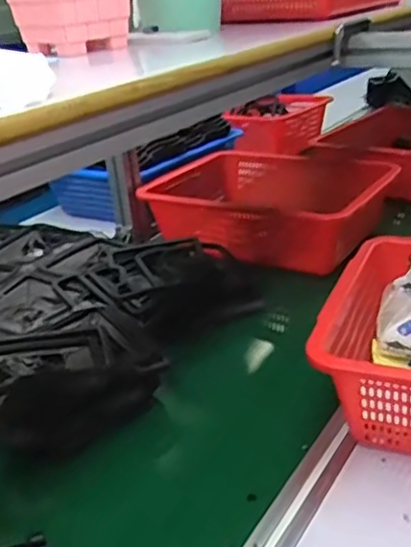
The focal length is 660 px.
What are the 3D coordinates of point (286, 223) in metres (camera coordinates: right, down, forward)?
(0.118, -0.073, 0.944)

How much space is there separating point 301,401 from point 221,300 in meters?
0.246

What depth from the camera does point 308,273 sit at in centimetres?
101.2

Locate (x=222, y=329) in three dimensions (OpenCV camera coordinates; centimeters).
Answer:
(2.8, 9.1, 106.5)

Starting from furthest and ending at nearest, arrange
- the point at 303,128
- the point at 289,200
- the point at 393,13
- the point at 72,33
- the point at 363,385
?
1. the point at 303,128
2. the point at 289,200
3. the point at 393,13
4. the point at 72,33
5. the point at 363,385

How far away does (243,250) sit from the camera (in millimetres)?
1039

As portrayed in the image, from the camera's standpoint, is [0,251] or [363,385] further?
[0,251]

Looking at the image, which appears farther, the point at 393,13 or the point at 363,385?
the point at 393,13

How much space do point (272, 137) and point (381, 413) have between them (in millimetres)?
1047

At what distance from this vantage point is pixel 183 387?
1.170 m

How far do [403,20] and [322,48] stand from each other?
237mm

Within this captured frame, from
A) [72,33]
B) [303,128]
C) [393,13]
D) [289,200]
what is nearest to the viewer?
[72,33]

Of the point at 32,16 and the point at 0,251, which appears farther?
the point at 0,251

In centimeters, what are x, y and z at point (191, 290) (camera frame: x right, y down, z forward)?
(-2.0, 2.4, 96.2)

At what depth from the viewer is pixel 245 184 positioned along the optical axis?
1247mm

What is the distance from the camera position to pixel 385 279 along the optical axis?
77.1 cm

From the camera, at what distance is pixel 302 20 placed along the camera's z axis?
0.836 metres

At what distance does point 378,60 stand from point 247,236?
0.337 metres

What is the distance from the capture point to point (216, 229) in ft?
3.397

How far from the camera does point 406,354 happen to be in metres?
0.717

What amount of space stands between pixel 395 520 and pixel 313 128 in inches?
48.81

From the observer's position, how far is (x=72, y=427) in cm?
68.9

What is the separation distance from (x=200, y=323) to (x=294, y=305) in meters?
0.164
